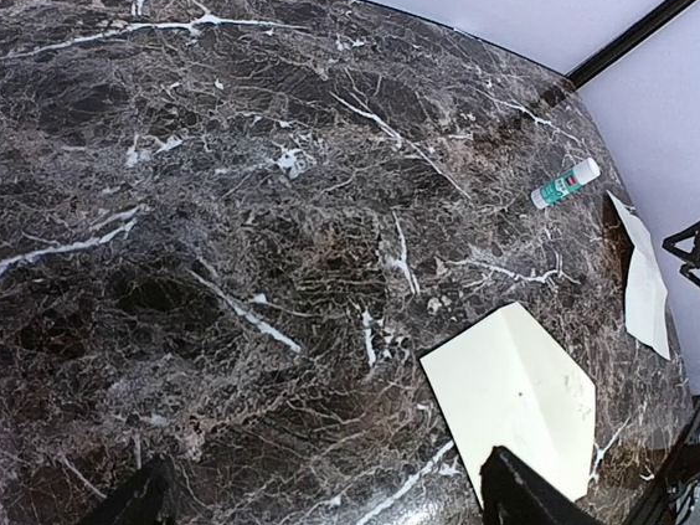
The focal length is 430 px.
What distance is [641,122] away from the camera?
703 mm

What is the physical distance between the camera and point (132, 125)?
25.8cm

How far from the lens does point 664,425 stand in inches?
19.94

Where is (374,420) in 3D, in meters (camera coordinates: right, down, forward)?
(0.017, 0.107, 0.276)

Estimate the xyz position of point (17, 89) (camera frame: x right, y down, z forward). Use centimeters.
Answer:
(-23.2, -12.1, 21.8)

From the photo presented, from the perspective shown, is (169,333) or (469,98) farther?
(469,98)

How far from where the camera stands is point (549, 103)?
0.631 m

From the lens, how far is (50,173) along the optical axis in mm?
218

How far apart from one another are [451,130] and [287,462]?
36.1 centimetres

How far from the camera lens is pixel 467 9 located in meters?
0.546

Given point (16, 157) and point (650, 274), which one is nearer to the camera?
point (16, 157)

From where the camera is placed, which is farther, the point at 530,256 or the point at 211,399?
the point at 530,256

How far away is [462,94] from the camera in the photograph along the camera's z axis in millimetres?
481

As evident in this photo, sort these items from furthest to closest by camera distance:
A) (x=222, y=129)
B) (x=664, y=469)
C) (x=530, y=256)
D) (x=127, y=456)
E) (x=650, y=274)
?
(x=650, y=274)
(x=664, y=469)
(x=530, y=256)
(x=222, y=129)
(x=127, y=456)

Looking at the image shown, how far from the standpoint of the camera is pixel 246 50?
33.3 centimetres

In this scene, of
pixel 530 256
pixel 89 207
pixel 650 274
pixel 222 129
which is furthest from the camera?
pixel 650 274

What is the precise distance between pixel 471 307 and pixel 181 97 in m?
0.290

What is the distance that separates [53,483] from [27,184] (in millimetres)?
177

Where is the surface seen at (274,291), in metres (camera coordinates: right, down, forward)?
(-0.048, 0.019, 0.272)

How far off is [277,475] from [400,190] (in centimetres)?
24.6

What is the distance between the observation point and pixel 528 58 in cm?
70.5

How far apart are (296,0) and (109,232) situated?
32.2 centimetres

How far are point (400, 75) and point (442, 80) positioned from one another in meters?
0.071
